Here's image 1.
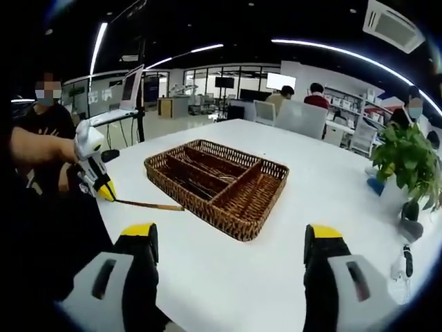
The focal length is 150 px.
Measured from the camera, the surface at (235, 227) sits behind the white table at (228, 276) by 6.2 centimetres.
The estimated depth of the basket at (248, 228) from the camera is 22.2 centimetres.
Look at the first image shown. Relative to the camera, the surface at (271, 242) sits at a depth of 23.9 centimetres.
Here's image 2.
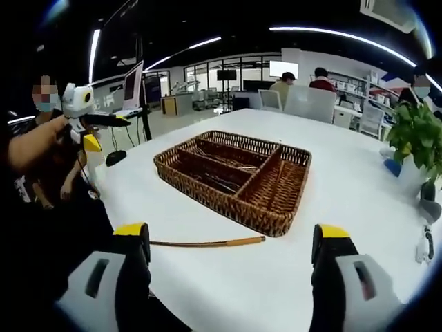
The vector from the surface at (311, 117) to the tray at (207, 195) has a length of 111.0 centimetres.
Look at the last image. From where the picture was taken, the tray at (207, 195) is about 25.9 centimetres away.
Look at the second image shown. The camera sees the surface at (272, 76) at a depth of 244.5 centimetres.
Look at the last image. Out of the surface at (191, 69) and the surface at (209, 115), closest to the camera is the surface at (209, 115).
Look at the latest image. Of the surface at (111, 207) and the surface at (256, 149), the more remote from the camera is the surface at (256, 149).
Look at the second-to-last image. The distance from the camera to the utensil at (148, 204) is 28.8 centimetres.
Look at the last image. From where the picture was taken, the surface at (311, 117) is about 100.2 centimetres away.
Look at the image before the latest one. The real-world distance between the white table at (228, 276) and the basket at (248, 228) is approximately 8.9 centimetres.
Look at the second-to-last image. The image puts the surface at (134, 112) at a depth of 57.4 centimetres.
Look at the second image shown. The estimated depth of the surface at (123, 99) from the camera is 67.0 centimetres.
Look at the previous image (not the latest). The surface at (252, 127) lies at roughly 102.9 centimetres from the camera.
